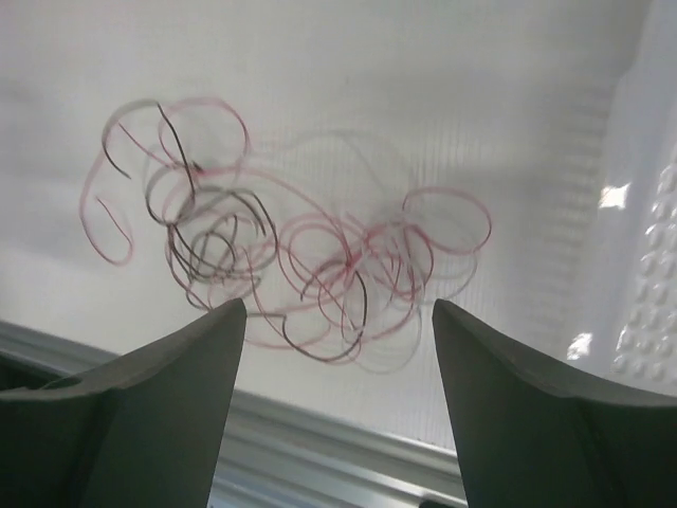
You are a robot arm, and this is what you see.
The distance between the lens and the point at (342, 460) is 35 cm.
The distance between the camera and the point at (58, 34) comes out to 37 cm.
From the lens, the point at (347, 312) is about 32 cm away.
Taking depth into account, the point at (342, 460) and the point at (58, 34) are 46 cm apart.
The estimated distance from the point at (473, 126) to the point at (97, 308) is 40 cm.
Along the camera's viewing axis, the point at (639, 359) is 25 cm out.
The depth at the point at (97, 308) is 42 cm.
